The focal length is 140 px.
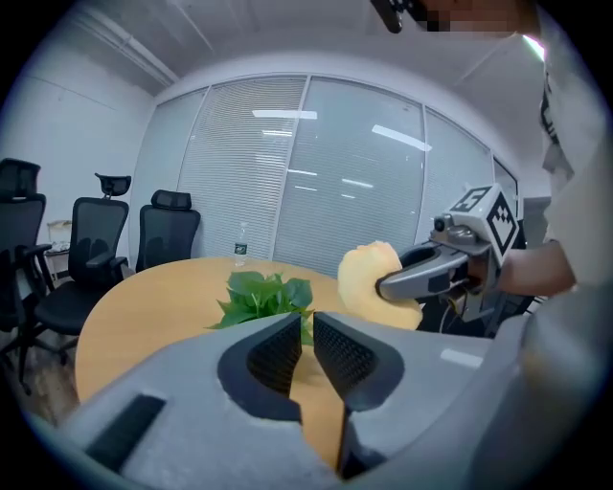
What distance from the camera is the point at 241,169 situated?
106.8 cm

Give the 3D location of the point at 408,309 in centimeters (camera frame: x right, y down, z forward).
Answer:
(11.0, 7.4, 13.1)

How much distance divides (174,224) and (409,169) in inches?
79.16

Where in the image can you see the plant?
(263, 293)

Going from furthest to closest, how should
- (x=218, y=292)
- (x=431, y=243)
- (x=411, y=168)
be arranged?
(x=411, y=168) > (x=218, y=292) > (x=431, y=243)

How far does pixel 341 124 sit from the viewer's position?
3.200 feet

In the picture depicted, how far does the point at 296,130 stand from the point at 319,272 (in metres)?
1.16

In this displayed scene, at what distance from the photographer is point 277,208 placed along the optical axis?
1074 millimetres

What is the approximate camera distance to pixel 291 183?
105.2 cm

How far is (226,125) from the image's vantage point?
1031mm

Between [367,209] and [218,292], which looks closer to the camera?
[218,292]

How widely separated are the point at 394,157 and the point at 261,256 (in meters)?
1.35

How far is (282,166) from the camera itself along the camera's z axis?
3.428 feet

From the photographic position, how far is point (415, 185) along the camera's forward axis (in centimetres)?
98.9

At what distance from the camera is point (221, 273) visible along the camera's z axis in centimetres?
61.5

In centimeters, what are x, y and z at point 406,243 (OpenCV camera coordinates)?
(80.0, 1.4, 104.1)

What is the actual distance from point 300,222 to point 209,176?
94.1cm

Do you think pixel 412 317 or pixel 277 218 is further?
pixel 277 218
